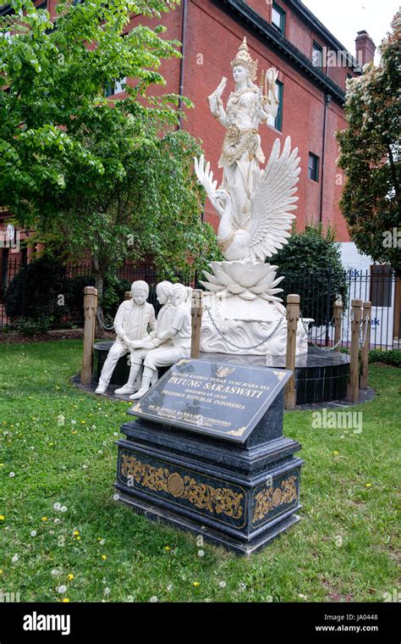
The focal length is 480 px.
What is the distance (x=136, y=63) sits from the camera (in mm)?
11805

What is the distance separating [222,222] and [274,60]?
16186 millimetres

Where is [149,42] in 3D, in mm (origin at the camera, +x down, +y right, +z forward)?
(-7084, -1301, 12133)

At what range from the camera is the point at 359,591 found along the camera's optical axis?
9.70 feet

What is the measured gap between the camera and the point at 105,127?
39.4 ft

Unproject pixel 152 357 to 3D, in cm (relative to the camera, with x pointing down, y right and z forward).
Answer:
(54, -74, 734)

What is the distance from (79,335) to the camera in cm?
1558

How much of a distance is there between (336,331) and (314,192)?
16.6 meters

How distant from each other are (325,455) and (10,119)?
9.33 m

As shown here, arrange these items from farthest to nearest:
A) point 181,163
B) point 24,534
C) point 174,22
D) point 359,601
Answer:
point 174,22, point 181,163, point 24,534, point 359,601

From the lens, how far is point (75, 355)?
38.8 feet

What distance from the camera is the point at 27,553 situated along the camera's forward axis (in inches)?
129

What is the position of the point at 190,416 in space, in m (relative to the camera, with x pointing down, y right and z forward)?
(0.75, -0.08, 3.80)

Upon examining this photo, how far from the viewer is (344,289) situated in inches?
651

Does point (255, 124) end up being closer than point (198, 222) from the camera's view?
Yes

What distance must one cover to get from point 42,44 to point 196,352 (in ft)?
23.9

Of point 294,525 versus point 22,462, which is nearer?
point 294,525

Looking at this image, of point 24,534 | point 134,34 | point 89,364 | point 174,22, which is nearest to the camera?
point 24,534

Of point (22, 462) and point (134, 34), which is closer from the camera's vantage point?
point (22, 462)

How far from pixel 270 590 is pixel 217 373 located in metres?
1.75

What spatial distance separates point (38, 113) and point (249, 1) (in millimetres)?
15010

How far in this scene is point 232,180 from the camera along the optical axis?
962 cm

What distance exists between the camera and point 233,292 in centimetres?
934
